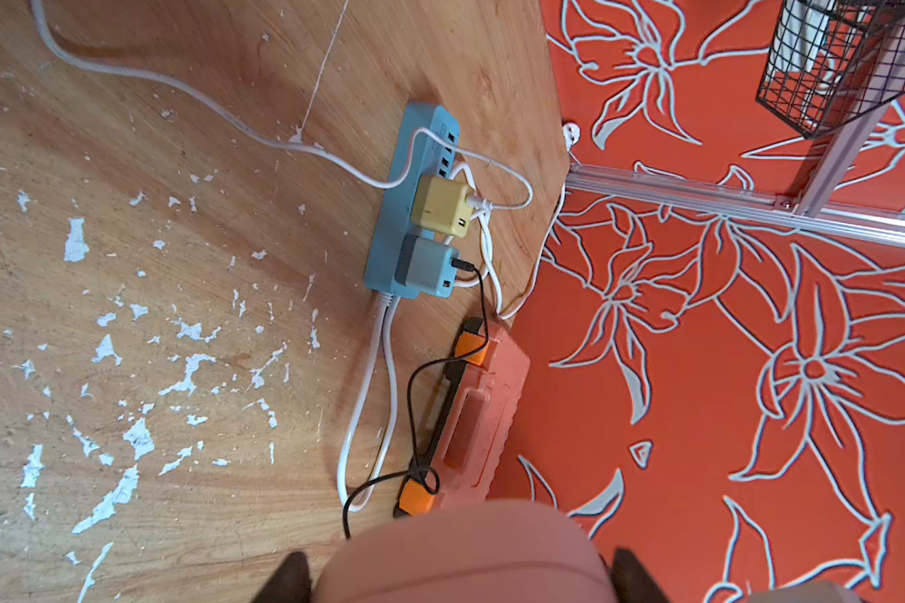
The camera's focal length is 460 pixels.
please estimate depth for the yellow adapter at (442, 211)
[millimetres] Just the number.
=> 376
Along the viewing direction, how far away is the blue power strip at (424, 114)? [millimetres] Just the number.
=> 392
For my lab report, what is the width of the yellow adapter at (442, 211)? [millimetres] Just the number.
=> 49
